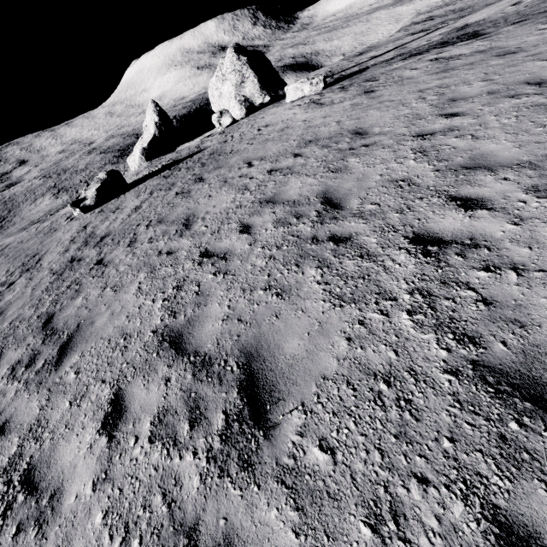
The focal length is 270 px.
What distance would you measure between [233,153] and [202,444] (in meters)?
12.4

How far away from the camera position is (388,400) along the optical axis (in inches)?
100

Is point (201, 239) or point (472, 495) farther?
point (201, 239)

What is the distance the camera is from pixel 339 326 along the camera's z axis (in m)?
3.34

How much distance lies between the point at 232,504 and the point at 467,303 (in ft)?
9.96

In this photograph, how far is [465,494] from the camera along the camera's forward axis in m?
1.93

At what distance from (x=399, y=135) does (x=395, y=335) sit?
6.14 meters

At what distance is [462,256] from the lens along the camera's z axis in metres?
3.46

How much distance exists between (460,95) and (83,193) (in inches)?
670

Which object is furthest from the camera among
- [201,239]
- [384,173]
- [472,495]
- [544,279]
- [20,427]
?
[201,239]

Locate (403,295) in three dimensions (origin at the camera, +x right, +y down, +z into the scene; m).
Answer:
(1.60, 0.27, 3.35)

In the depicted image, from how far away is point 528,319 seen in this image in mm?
2639

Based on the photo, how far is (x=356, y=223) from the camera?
15.8 ft

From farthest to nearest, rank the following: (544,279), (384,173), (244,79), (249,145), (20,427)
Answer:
(244,79) > (249,145) > (384,173) > (20,427) > (544,279)

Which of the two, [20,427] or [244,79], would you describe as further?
[244,79]

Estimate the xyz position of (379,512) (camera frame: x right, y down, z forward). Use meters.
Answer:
(0.78, 1.76, 2.01)

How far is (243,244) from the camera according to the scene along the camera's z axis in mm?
5629

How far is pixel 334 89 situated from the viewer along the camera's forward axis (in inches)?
666

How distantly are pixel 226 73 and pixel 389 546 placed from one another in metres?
32.0

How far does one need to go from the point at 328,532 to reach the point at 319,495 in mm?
222

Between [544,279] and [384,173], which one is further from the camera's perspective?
[384,173]

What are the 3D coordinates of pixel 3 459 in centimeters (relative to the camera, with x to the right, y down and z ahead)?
(-353, 243, 358)

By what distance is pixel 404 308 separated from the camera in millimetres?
3209
